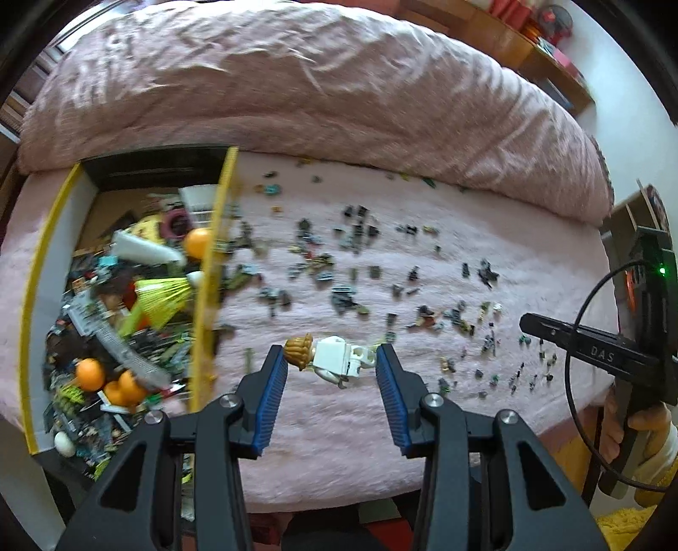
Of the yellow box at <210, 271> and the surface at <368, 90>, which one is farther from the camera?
The surface at <368, 90> is further.
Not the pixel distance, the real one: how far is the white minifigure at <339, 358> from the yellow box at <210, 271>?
Looks like 20.9 centimeters.
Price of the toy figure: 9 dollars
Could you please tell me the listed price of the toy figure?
9 dollars
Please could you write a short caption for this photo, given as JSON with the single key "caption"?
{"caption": "A gripper holds a small toy figure above a bed scattered with tiny pieces"}
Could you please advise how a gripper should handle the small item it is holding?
Hold it with a gentle, steady grip so that it doesn't slip out or get damaged.
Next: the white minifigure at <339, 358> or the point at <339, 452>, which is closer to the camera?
That's the white minifigure.
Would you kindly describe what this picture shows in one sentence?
A black gripper with blue pads holds a small white toy figure above a pale pink bed strewn with tiny pieces, beside an open box full of assorted parts, while a hand holds a black device on the right.
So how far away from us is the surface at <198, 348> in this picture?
The depth is 23.0 centimeters.
